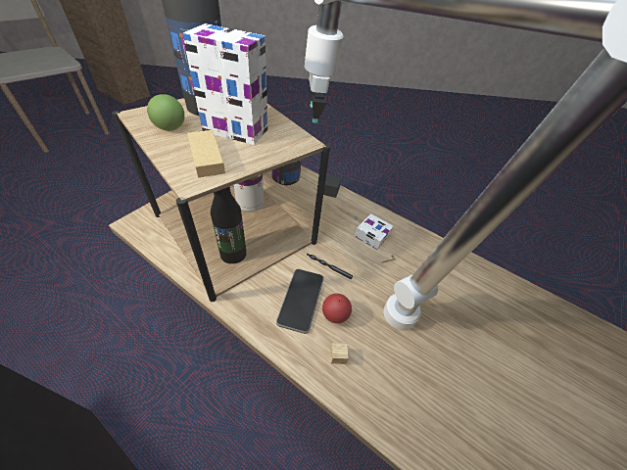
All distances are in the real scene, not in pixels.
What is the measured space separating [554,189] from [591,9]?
2487mm

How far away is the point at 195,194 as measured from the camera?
437mm

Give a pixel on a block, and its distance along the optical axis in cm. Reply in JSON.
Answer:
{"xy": [339, 353], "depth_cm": 54.4}

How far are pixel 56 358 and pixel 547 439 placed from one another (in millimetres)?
1519

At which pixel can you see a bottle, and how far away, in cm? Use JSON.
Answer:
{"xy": [228, 226], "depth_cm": 59.3}

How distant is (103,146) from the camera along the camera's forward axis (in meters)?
2.076

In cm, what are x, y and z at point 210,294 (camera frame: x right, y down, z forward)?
(-20.6, 11.8, 60.0)

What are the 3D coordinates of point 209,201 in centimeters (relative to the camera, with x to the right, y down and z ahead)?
(-28.2, -9.1, 81.3)

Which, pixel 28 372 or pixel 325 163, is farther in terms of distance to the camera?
pixel 28 372

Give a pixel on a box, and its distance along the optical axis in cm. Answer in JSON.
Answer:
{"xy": [229, 81], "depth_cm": 46.5}

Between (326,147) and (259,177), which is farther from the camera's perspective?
(259,177)

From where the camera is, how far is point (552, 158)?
0.290m

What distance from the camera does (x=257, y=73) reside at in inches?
18.53

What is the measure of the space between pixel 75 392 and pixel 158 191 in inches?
43.82

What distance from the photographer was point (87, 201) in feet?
5.623

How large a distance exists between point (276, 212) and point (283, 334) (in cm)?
33.5

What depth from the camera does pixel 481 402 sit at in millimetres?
535

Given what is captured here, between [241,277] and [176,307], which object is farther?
[176,307]

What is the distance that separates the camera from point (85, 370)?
1.126m

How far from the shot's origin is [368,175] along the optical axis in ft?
6.903
